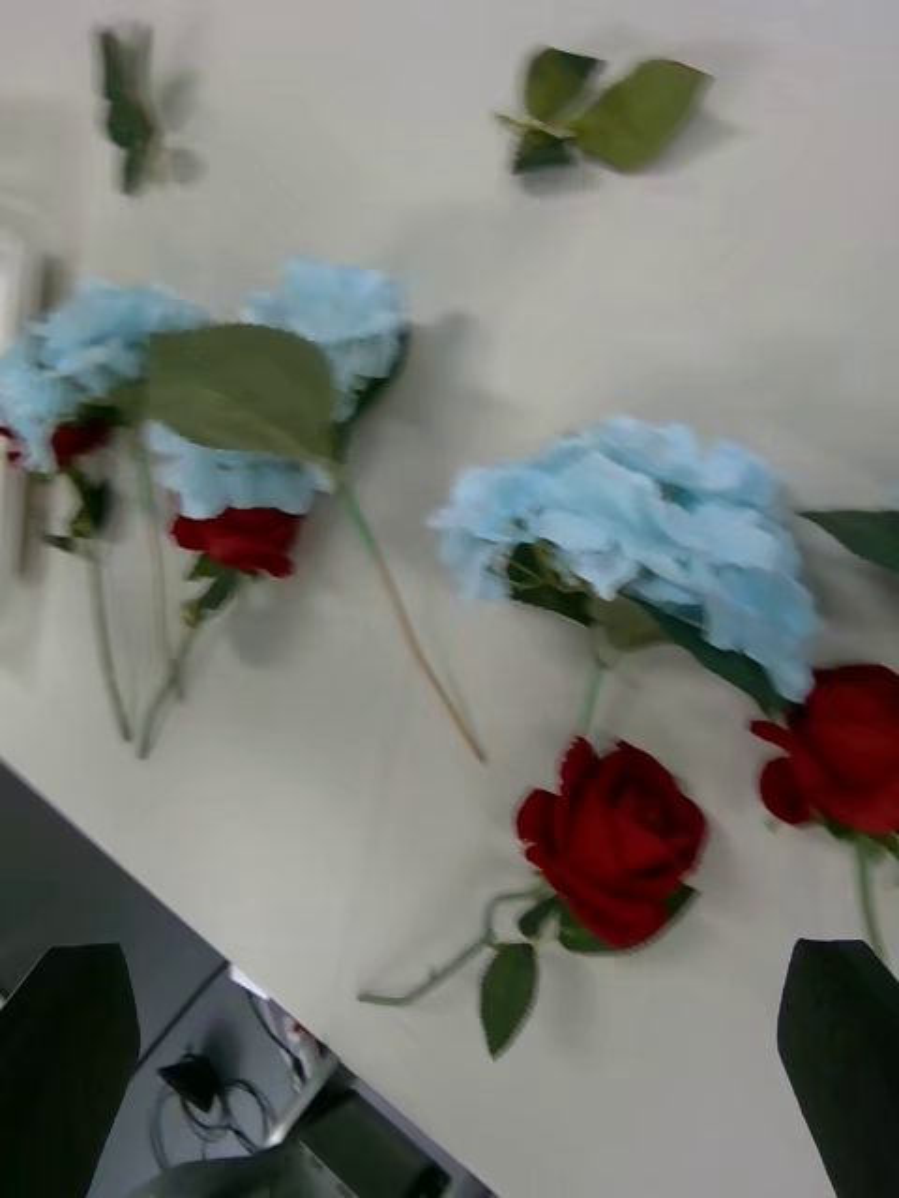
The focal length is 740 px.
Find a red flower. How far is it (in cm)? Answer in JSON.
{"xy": [609, 832], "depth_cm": 32.1}
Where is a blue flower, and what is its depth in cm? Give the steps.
Position in the image: (639, 532)
Endpoints: (461, 474), (806, 588)
Apparent span = √((806 − 461)² + (588 − 474)²) = 363 px
True span ≈ 14.9 cm
Depth = focal length × true span ÷ apparent span = 740 × 14.9 ÷ 363 = 30.4 cm
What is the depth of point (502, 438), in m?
0.406
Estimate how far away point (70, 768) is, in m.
0.701
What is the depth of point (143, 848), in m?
0.646
